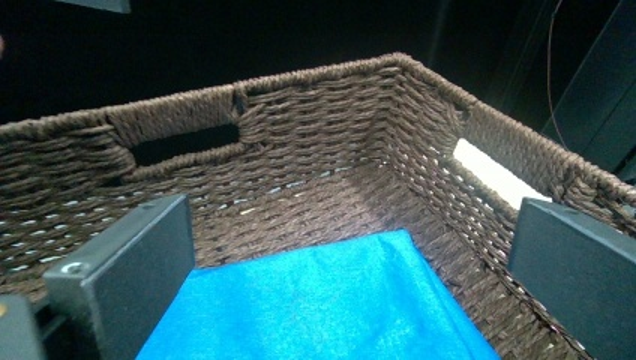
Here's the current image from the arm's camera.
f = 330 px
Q1. Of the cloth at pixel column 323, row 308 and point column 401, row 99, is the latter farther from the camera? True or false?
A1. True.

Q2. Of point column 452, row 149 and point column 581, row 17, is the latter farther from the camera? True or false?
A2. True.

Q3. Of point column 509, row 101 and point column 327, row 101, is the latter farther from the camera? True or false?
A3. False.

